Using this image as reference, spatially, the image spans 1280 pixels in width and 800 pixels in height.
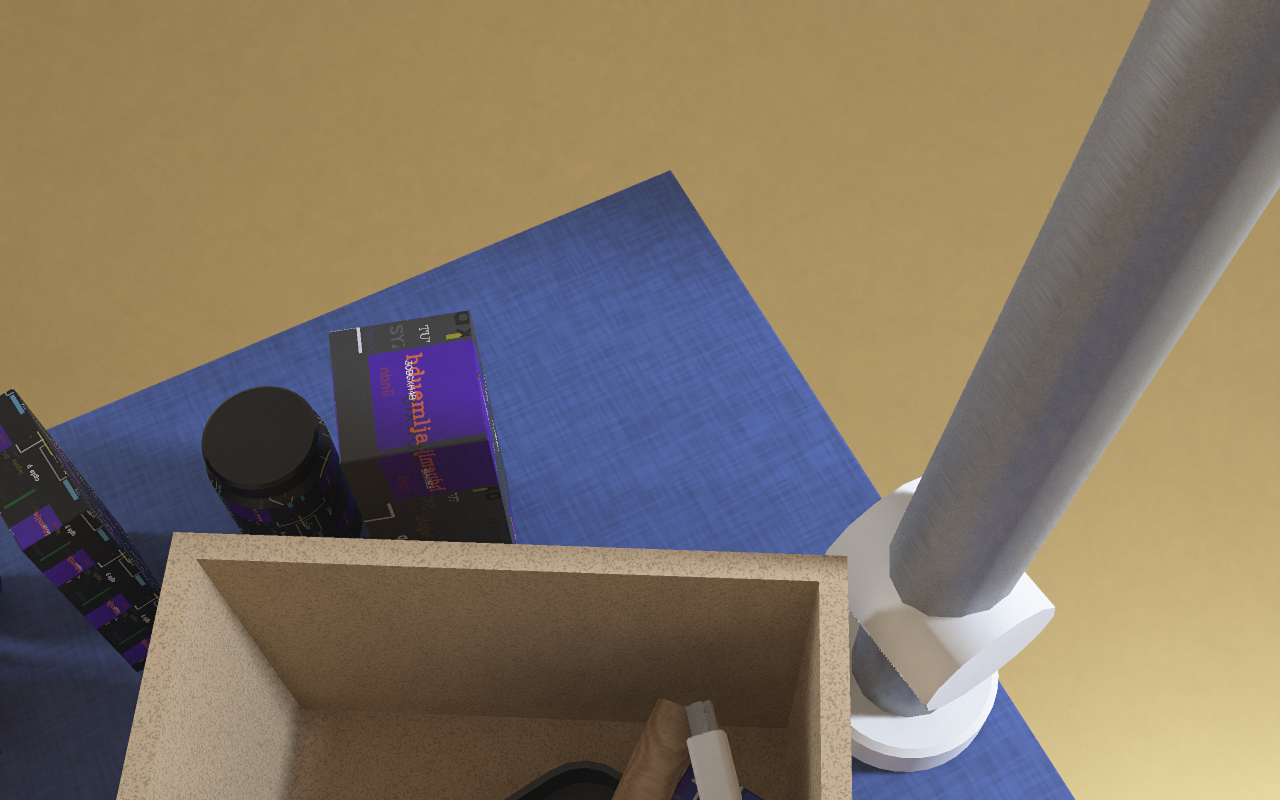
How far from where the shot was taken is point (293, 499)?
32.04 inches

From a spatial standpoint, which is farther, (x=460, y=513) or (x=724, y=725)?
(x=724, y=725)

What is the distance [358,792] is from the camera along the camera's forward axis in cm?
83.7

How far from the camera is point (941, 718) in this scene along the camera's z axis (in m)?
0.818

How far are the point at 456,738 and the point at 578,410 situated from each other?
0.220 metres

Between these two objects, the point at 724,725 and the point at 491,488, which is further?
the point at 724,725

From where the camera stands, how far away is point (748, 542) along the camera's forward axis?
2.980 feet

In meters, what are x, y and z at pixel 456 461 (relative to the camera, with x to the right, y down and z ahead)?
(-0.089, 0.030, 0.738)

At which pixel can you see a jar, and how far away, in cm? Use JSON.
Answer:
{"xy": [278, 467], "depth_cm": 80.1}

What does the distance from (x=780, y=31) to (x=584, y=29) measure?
28.8 cm

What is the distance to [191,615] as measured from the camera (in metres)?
0.668

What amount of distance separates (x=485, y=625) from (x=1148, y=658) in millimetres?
1234

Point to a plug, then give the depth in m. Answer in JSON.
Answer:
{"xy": [711, 755], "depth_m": 0.676}

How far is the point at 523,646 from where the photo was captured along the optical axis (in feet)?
2.465

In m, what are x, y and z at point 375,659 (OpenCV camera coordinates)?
(-0.136, 0.133, 0.779)

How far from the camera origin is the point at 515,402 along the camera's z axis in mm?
958

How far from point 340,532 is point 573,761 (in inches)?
7.38

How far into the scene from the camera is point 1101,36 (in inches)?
86.97

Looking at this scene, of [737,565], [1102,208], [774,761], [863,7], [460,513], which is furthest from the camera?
[863,7]
